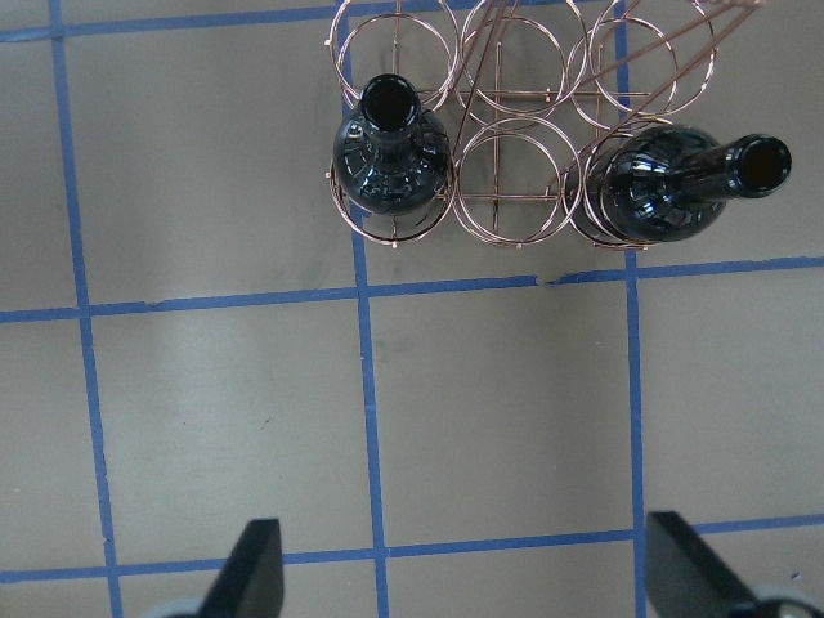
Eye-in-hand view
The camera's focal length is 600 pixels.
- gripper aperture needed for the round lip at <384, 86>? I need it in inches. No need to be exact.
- The round lip at <384, 86>: about 1 inch.
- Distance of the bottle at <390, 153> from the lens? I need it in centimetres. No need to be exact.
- I'd say 31 centimetres.
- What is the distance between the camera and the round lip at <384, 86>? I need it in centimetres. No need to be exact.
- 26 centimetres or so.
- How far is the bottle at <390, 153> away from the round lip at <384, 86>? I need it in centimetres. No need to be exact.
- roughly 5 centimetres
